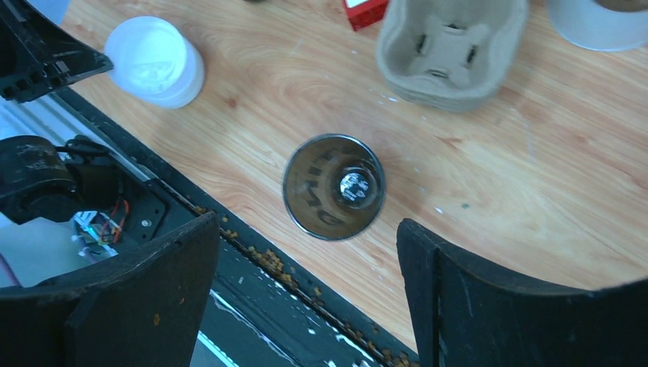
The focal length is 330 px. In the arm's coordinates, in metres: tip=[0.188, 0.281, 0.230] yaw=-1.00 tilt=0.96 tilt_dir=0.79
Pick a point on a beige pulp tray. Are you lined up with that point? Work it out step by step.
Beige pulp tray: pixel (448, 40)
Where the gripper would land if lowered straight down: (369, 208)
Offset right in the picture ≈ 0.074 m
Offset up in the picture ≈ 0.153 m
Picture right, in the arm's axes = (cos(yaw), sin(yaw)) = (cos(-1.00), sin(-1.00)) = (0.540, -0.841)
Picture up, in the arm's axes = (-sin(yaw), cos(yaw)) = (0.841, 0.540)
Move = offset right · picture right + offset up · picture up = 0.074 · (0.540, -0.841) + 0.153 · (0.841, 0.540) = (0.169, 0.020) m
Goal = tip + move = (0.188, 0.281) + (0.169, 0.020) = (0.357, 0.301) m
Length of the move = √(0.169² + 0.020²) = 0.170 m
Lined up (within 0.02 m)? 0.170 ≥ 0.02, so no
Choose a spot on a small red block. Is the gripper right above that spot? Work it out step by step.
Small red block: pixel (365, 14)
Where the gripper would land if lowered straight down: (369, 208)
Offset right in the picture ≈ -0.003 m
Offset up in the picture ≈ 0.198 m
Picture right, in the arm's axes = (cos(yaw), sin(yaw)) = (cos(-1.00), sin(-1.00)) = (0.540, -0.841)
Picture up, in the arm's axes = (-sin(yaw), cos(yaw)) = (0.841, 0.540)
Move = offset right · picture right + offset up · picture up = -0.003 · (0.540, -0.841) + 0.198 · (0.841, 0.540) = (0.165, 0.109) m
Goal = tip + move = (0.188, 0.281) + (0.165, 0.109) = (0.353, 0.390) m
Length of the move = √(0.165² + 0.109²) = 0.198 m
Lined up (within 0.02 m)? 0.198 ≥ 0.02, so no
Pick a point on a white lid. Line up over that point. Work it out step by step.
White lid: pixel (144, 50)
Where the gripper would land if lowered straight down: (369, 208)
Offset right in the picture ≈ -0.254 m
Offset up in the picture ≈ 0.182 m
Picture right, in the arm's axes = (cos(yaw), sin(yaw)) = (cos(-1.00), sin(-1.00)) = (0.540, -0.841)
Picture up, in the arm's axes = (-sin(yaw), cos(yaw)) = (0.841, 0.540)
Move = offset right · picture right + offset up · picture up = -0.254 · (0.540, -0.841) + 0.182 · (0.841, 0.540) = (0.016, 0.312) m
Goal = tip + move = (0.188, 0.281) + (0.016, 0.312) = (0.204, 0.593) m
Length of the move = √(0.016² + 0.312²) = 0.312 m
Already lined up (within 0.02 m)? 0.312 ≥ 0.02, so no
